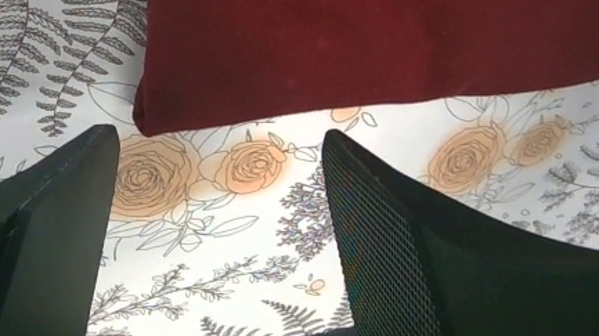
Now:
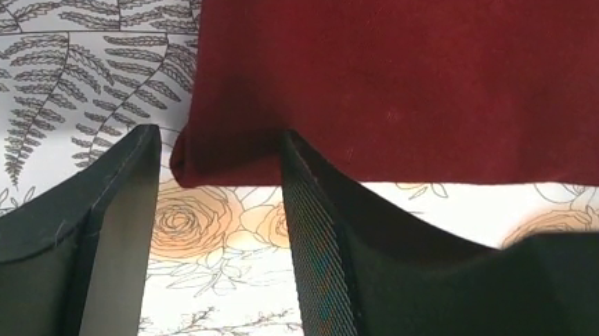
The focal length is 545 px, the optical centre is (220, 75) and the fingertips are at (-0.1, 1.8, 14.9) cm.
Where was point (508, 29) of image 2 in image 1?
out of view
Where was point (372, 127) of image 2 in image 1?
[306, 57]
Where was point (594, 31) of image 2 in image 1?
out of view
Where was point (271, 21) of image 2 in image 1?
out of view
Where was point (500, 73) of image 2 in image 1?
out of view
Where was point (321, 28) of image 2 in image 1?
out of view
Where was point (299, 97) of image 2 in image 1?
[239, 36]
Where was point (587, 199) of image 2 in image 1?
[490, 115]
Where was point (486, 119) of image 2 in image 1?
[398, 39]
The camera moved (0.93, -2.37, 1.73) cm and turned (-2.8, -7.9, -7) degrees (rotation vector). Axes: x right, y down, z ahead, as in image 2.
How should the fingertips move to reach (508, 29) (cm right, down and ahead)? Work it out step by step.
Same point in image 1: out of view, so can't triangulate
Depth by eye ≈ 14.0 cm
Right of the camera = (x - centre x) * depth / focal length = (508 - 220) * 14.0 / 545 = 7.4 cm
Down from the camera = (y - centre y) * depth / focal length = (29 - 75) * 14.0 / 545 = -1.2 cm
Offset = (right, down, depth) - fingertips = (7.4, -1.2, 14.0) - (-0.1, 1.8, 14.9) = (7.5, -3.0, -0.9) cm
Between the fingers? no
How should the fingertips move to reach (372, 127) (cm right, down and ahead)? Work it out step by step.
Same point in image 1: (306, 57)
Lens distortion: small
Without the rotation = (306, 57) rotated by (2.8, 7.9, 7) degrees = (389, 45)
Parallax in y = 45 - 127 = -82 px
Pixels from centre = 45 - 75 = -30 px
Depth = (focal length * move down - pixels from centre * move ahead) / parallax = (545 * (-2.37) - (-30) * 1.73) / (-82) = (-1291.65 - (-51.9)) / (-82) = -1239.75 / (-82) = 15.1 cm
Right of the camera = (x - centre x) * depth / focal length = (372 - 220) * 15.1 / 545 = 4.2 cm
Down from the camera = (y - centre y) * depth / focal length = (127 - 75) * 15.1 / 545 = 1.4 cm
Offset = (right, down, depth) - fingertips = (4.2, 1.4, 15.1) - (-0.1, 1.8, 14.9) = (4.3, -0.4, 0.2) cm
Between the fingers? maybe
